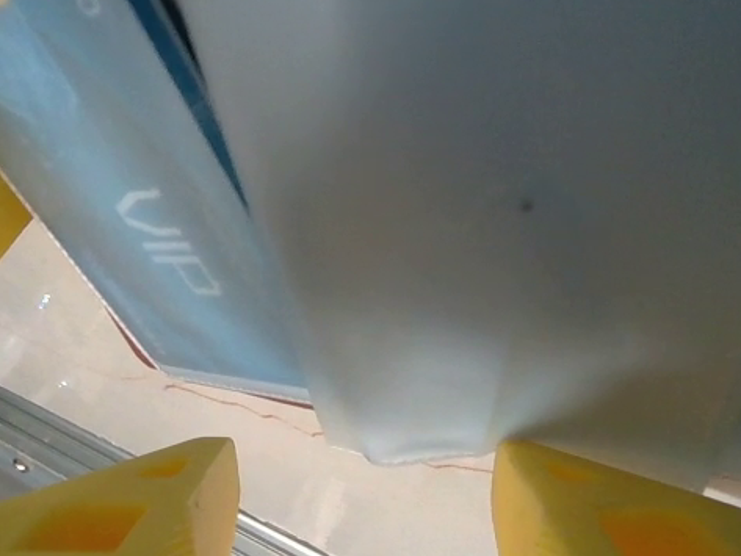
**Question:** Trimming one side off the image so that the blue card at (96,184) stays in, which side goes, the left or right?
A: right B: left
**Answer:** A

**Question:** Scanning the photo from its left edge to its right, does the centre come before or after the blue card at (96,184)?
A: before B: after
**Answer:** B

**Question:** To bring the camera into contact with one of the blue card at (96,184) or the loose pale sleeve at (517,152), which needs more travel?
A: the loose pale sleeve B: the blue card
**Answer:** B

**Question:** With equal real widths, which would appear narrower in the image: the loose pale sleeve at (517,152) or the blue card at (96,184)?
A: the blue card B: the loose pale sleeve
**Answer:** A

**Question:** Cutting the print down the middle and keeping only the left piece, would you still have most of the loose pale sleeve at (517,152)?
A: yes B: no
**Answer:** B

